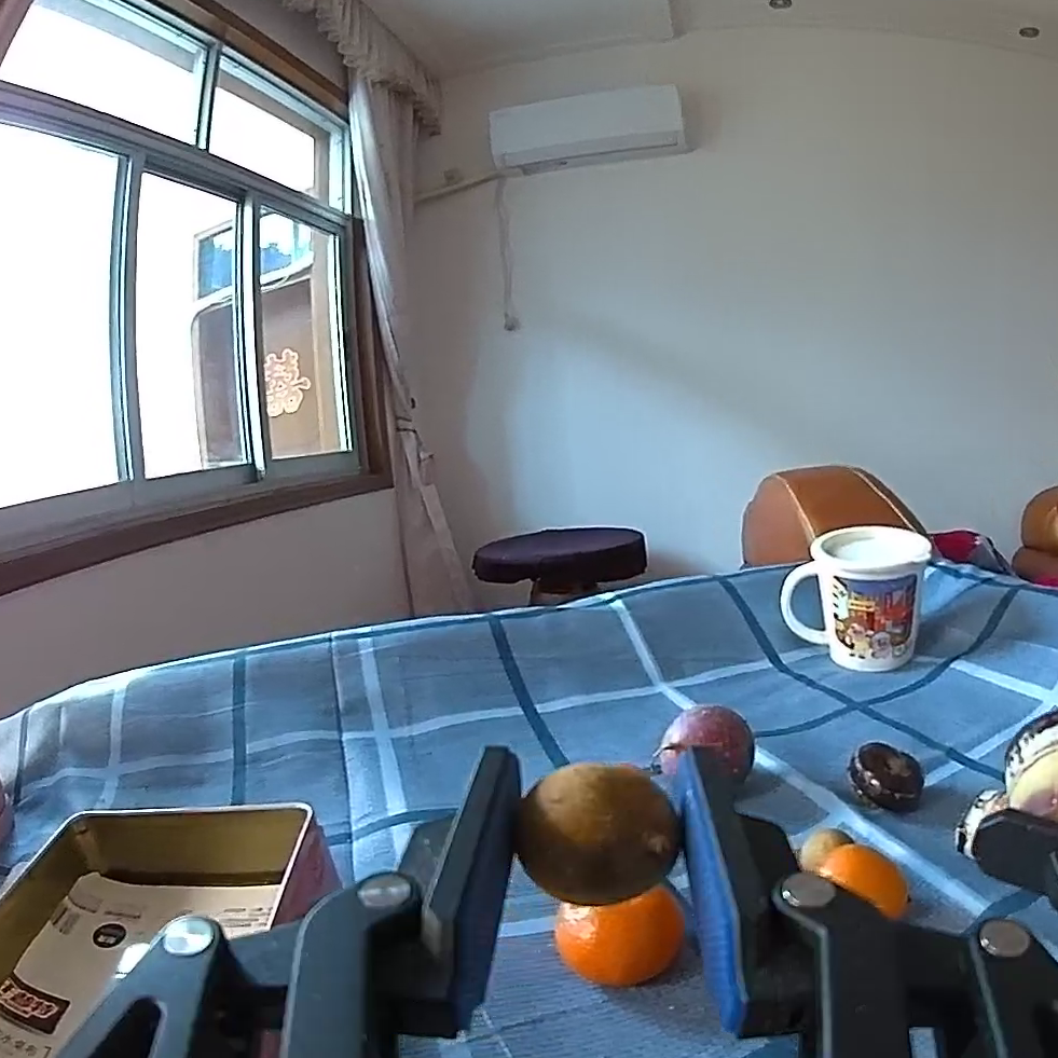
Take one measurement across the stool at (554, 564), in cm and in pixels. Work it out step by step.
Real size ≈ 56.1 cm
Edges: (481, 579), (645, 547)
Size in pixels = √((645 - 481)² + (579 - 547)²) = 167 px
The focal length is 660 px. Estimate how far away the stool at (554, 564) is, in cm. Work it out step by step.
Depth = focal length · real size / size in pixels = 660 · 56.1 / 167 = 221.7 cm
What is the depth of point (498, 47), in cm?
205.5
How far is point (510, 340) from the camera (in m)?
2.533
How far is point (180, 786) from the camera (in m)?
0.360
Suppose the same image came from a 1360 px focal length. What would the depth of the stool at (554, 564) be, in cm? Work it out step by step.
Depth = focal length · real size / size in pixels = 1360 · 56.1 / 167 = 456.9 cm
